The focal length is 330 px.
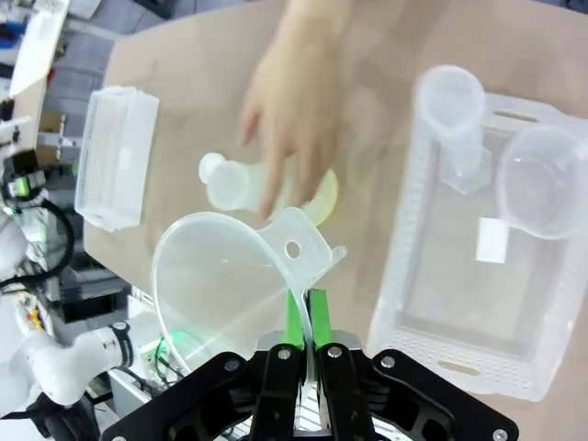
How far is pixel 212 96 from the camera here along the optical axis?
539 millimetres

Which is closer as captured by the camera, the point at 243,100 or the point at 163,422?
the point at 163,422

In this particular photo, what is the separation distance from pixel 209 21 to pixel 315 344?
63.9 cm

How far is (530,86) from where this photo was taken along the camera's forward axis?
0.996ft

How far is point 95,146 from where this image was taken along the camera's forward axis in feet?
2.264

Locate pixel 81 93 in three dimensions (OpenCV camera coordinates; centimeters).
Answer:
(-215.7, -133.8, 265.5)

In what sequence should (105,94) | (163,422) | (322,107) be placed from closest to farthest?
1. (163,422)
2. (322,107)
3. (105,94)

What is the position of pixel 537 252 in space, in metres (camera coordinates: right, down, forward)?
(0.279, 0.030, 0.314)

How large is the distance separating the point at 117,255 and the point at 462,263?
727 mm

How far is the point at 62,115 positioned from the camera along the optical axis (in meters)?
2.636

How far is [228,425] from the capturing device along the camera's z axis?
94mm

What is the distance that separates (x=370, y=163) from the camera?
16.22 inches

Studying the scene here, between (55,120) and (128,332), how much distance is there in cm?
304.1

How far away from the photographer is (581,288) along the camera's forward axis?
283 millimetres

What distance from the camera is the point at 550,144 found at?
299 mm

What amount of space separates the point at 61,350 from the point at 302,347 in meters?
0.781

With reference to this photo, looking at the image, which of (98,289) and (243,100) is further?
(98,289)

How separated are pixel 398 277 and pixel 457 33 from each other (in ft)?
1.050

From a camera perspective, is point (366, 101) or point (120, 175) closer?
point (366, 101)

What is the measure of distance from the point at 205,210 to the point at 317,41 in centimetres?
36.9

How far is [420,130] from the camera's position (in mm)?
335

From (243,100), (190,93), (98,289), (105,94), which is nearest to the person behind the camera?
(243,100)

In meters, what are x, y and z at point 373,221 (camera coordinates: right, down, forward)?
(0.098, -0.006, 0.414)
